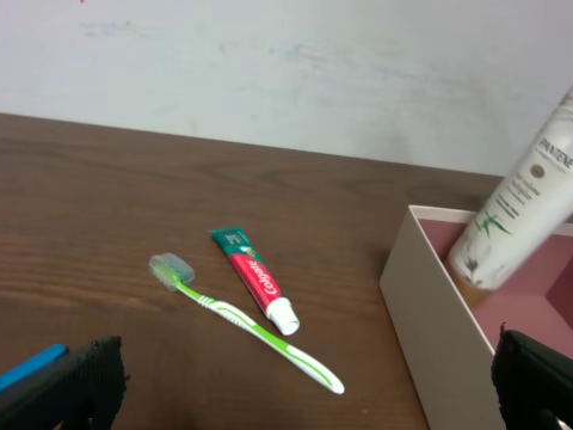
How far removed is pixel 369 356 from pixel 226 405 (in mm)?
116

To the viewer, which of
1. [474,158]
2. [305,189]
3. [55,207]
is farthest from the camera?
[474,158]

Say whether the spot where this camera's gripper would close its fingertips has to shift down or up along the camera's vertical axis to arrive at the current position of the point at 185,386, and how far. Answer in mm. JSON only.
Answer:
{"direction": "down", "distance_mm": 80}

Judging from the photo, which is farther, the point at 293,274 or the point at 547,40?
the point at 547,40

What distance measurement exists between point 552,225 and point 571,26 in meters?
0.450

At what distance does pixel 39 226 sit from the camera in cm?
37.0

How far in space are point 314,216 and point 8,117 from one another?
45.0 centimetres

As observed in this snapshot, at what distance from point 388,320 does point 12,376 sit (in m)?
0.273

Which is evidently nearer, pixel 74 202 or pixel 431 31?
pixel 74 202

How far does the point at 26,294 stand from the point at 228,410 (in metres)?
0.182

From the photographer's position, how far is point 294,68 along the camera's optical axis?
54.7 cm

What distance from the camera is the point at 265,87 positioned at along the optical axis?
0.561 meters

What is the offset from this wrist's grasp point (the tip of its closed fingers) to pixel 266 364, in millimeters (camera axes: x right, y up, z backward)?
(-17, -75, -186)

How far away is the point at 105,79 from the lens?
0.544 m

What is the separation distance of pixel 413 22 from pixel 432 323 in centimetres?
43.2

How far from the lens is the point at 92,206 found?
0.410 m

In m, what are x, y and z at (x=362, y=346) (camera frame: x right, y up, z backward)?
(0.061, -0.106, -0.308)

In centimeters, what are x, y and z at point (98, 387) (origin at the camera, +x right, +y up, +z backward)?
(-4.1, -3.8, -8.6)

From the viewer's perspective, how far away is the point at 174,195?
1.479ft

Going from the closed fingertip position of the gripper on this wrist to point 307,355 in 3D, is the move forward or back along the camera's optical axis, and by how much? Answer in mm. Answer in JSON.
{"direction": "forward", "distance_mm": 185}

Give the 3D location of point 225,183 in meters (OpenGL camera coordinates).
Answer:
(-0.077, 0.040, -0.493)

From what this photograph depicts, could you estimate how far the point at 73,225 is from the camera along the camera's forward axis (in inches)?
14.93

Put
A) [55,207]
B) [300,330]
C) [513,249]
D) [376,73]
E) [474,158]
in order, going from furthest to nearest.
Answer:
1. [474,158]
2. [376,73]
3. [55,207]
4. [300,330]
5. [513,249]

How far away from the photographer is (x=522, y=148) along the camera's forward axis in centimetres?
63.7

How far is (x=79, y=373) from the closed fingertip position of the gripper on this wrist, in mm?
47

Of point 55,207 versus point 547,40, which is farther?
point 547,40

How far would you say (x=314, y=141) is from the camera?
2.003ft
